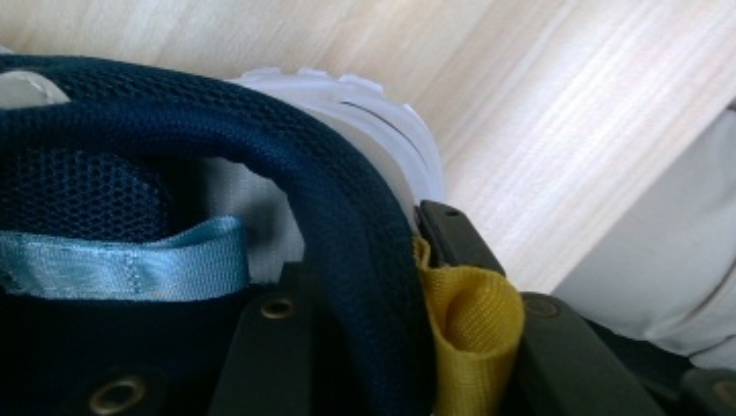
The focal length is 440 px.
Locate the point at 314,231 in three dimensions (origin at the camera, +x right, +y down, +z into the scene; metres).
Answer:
(-0.009, 0.004, 0.077)

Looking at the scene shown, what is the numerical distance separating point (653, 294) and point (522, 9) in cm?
25.7

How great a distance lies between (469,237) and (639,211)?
277 mm

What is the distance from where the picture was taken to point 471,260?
0.269ft

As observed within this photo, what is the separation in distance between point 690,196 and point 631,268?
61 mm

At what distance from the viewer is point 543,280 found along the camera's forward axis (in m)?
0.210

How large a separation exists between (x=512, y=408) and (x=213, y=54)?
0.482 ft

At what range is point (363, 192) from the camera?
78 mm

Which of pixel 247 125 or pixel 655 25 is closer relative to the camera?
pixel 247 125

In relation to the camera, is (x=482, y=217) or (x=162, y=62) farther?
(x=482, y=217)

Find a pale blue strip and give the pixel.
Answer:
[117,262]

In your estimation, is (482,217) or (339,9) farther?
(482,217)

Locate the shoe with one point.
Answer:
[117, 211]

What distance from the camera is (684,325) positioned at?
33.8cm

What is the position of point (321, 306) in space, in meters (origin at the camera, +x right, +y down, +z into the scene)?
(-0.008, 0.017, 0.077)

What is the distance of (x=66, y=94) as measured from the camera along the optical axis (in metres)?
0.072

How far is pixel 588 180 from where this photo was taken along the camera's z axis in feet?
0.647

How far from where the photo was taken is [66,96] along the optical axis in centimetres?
7.2

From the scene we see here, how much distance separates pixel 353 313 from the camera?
72 millimetres
